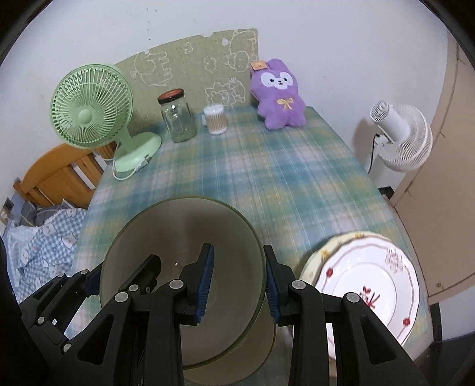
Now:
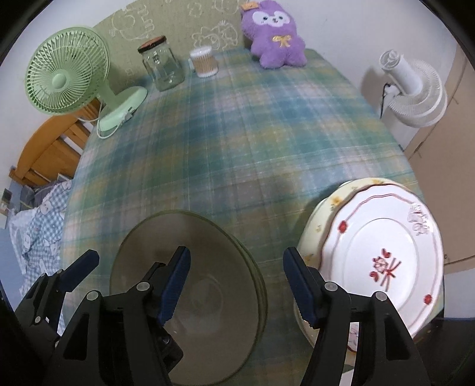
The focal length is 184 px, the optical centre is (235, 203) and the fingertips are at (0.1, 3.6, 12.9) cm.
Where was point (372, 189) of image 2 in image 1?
[354, 242]
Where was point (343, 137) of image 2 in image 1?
[334, 196]
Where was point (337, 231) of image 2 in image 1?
[325, 276]
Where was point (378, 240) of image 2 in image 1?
[360, 280]
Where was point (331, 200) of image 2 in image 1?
[321, 252]
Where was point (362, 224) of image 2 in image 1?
[345, 269]
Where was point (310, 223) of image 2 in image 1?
[305, 271]
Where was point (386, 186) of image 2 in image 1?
[366, 238]
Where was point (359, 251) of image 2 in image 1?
[343, 290]
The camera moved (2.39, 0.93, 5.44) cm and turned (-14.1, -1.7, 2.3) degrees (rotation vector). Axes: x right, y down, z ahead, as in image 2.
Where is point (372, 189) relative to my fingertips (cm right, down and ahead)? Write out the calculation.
Same point in image 1: (354, 242)
Lens distortion: too large to triangulate
Depth by eye ≈ 15.1 cm
Right of the camera ≈ 14.1 cm
Down from the camera ≈ -1.4 cm
Offset = (right, down, depth) - fingertips = (14.1, -1.4, 15.1) - (0.1, 3.6, 12.9) = (14.0, -5.0, 2.2) cm
Between the fingers? no
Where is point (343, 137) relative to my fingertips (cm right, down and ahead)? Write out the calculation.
Same point in image 1: (334, 196)
Lens distortion: too large to triangulate
Depth by eye ≈ 24.1 cm
Right of the camera ≈ 17.1 cm
Down from the camera ≈ -10.6 cm
Offset = (right, down, depth) - fingertips = (17.1, -10.6, 24.1) - (0.1, 3.6, 12.9) = (17.0, -14.2, 11.2) cm
Between the fingers? no
